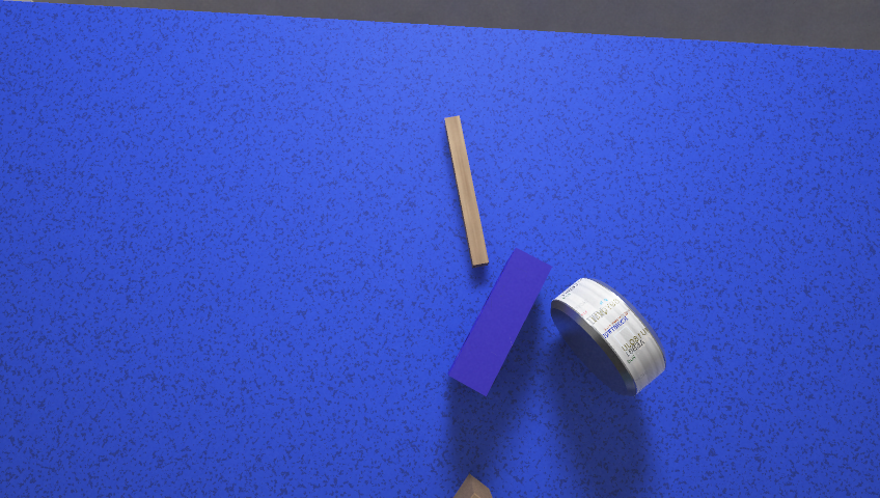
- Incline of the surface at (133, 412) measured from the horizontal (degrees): 0°
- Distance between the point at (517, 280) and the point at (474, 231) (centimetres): 6.7 cm
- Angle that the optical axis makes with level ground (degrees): 78°
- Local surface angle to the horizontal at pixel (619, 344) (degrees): 5°
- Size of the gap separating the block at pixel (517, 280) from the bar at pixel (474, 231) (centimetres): 1.2 cm
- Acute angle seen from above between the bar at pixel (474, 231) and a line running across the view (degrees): 80°
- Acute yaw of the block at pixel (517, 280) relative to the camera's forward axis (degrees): 29°
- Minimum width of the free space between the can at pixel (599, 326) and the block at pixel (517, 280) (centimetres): 1.2 cm
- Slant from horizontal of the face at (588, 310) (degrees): 35°
